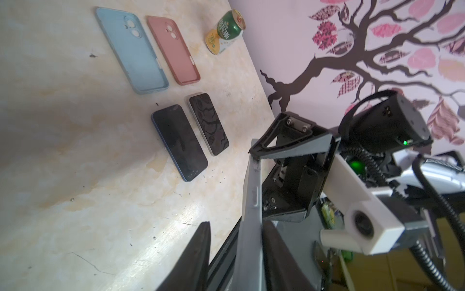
greater camera distance (the light blue case at (120, 23), the green can): green can
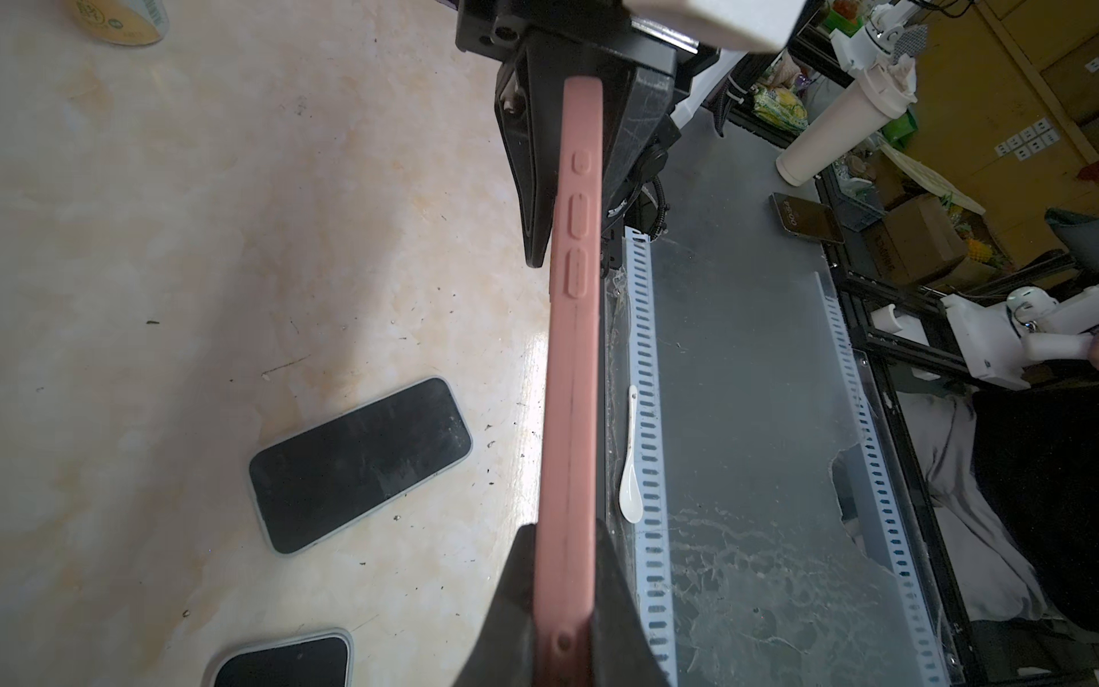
greater camera distance (the bare black phone at (326, 476), the pink phone case): bare black phone
